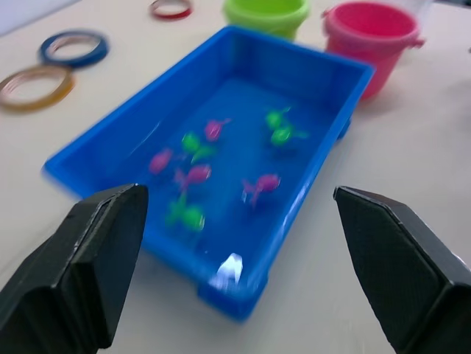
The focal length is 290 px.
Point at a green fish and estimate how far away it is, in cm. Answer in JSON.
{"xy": [190, 215], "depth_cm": 26.5}
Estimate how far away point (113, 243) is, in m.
0.07
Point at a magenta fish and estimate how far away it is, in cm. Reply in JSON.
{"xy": [268, 182], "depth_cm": 28.3}
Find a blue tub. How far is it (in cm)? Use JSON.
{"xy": [243, 75], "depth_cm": 38.8}
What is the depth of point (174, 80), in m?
0.31
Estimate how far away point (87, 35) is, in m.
0.51
